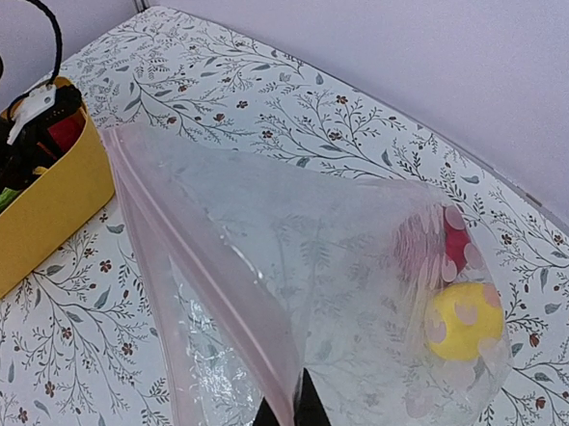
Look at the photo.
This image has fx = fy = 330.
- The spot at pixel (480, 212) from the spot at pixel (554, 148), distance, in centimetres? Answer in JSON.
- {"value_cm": 13.3}
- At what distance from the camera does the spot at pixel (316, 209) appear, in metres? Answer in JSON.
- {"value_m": 0.375}
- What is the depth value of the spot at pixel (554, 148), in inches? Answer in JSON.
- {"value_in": 12.3}
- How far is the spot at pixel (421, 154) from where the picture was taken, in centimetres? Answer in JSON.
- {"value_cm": 40.4}
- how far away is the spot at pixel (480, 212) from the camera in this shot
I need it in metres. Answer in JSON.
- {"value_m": 0.359}
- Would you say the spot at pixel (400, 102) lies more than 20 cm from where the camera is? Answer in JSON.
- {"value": true}
